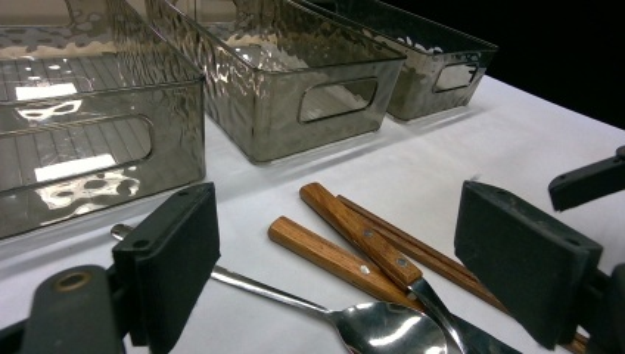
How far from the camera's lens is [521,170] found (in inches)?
12.48

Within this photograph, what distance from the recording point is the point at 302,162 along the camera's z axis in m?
0.266

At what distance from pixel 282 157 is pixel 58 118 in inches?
5.85

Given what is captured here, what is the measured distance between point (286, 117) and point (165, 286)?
0.186 metres

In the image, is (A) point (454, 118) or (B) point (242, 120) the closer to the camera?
(B) point (242, 120)

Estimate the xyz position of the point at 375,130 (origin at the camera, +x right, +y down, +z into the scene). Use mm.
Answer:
(64, -47, 324)

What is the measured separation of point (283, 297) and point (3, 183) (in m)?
0.145

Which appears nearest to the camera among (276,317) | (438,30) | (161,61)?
(276,317)

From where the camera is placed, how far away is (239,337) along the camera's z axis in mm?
149

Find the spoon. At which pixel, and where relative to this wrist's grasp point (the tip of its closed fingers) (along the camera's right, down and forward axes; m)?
(382,332), offset (0.024, 0.067, 0.040)

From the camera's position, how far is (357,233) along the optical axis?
0.193 metres

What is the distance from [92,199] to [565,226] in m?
0.213

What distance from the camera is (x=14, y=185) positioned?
15.3 cm

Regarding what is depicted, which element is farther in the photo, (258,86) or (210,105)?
(210,105)

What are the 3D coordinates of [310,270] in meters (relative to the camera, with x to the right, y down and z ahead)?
(-0.001, 0.054, 0.184)

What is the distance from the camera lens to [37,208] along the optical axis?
0.166 metres

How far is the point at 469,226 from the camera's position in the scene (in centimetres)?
9.3

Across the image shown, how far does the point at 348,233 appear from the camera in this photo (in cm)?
19.6
